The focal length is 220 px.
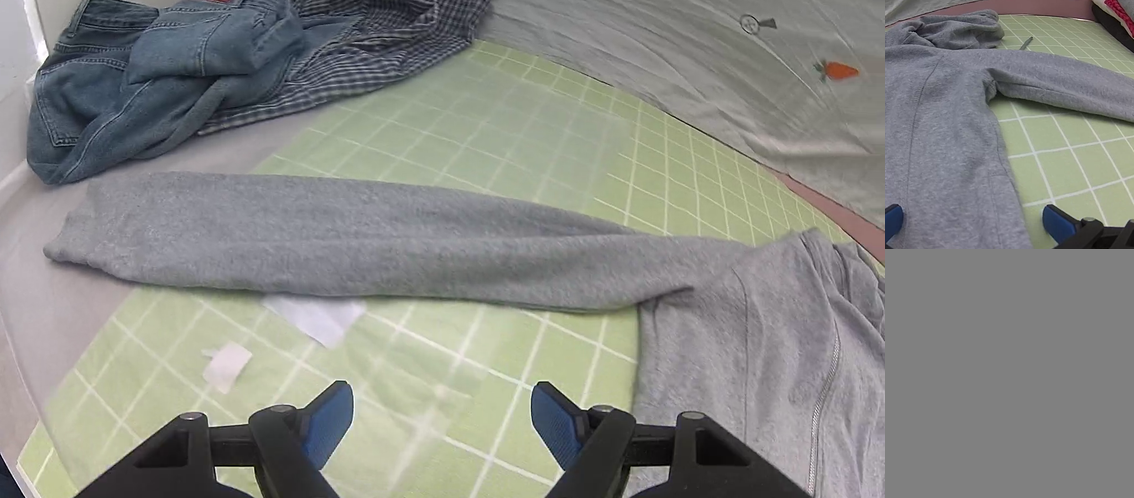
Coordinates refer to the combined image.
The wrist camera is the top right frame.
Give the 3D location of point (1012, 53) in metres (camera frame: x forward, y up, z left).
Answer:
(0.266, 0.090, -0.006)

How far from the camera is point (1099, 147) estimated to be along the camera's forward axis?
0.208 meters

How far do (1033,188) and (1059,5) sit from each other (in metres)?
0.586

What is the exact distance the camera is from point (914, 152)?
17.1 centimetres

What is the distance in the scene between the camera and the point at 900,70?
0.747ft

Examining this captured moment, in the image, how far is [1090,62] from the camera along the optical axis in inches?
14.00

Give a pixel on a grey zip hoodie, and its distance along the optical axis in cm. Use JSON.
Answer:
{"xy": [912, 114], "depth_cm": 20.1}

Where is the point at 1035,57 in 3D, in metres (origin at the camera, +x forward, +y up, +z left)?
(0.275, 0.089, -0.037)

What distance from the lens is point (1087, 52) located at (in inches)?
15.28

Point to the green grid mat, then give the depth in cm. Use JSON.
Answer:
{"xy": [1100, 172], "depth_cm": 18.5}

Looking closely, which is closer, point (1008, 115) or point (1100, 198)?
point (1100, 198)

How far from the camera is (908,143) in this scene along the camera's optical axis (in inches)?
6.99

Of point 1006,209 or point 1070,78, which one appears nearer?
point 1006,209

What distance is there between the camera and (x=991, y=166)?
16.3 cm

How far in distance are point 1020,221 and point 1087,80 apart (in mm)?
203

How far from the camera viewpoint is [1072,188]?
0.170 meters

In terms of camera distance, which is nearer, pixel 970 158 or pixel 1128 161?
pixel 970 158

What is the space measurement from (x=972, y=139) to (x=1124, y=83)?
0.816 ft

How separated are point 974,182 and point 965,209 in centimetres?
2.2
